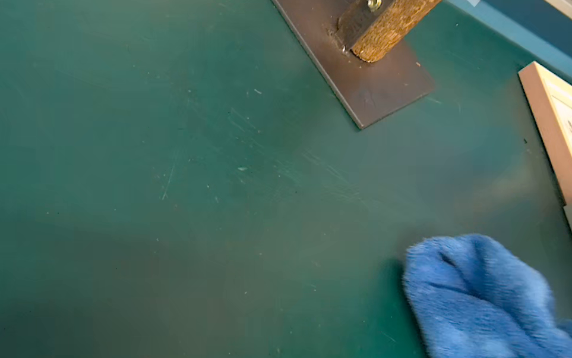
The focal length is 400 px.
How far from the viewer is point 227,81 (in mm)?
265

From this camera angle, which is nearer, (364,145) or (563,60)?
(364,145)

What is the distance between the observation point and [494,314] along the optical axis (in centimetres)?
24.7

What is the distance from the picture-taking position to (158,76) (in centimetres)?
23.7

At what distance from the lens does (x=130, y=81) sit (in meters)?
0.224

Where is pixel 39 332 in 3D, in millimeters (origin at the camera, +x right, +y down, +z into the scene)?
(-102, 59, 152)

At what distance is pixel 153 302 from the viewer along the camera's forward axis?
0.182 m

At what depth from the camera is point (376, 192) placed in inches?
11.81

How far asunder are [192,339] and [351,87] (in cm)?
22.3

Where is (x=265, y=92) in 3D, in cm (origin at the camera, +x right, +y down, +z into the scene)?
(-1.6, -5.6, 27.9)

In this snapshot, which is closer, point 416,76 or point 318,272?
point 318,272

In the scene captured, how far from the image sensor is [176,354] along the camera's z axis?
178mm

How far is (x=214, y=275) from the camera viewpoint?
0.204 metres

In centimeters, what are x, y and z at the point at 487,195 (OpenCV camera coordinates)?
(17.5, 1.5, 37.6)

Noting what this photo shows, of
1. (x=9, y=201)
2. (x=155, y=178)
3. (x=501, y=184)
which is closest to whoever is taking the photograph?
(x=9, y=201)

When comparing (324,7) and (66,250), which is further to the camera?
(324,7)

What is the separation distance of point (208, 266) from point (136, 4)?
16.4cm

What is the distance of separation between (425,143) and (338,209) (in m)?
0.129

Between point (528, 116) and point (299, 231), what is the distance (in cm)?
37.4

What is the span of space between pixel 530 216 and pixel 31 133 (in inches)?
16.43

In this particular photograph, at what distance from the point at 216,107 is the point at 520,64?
0.456 metres

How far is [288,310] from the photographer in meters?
0.220

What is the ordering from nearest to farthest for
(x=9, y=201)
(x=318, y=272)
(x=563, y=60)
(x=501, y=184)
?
1. (x=9, y=201)
2. (x=318, y=272)
3. (x=501, y=184)
4. (x=563, y=60)
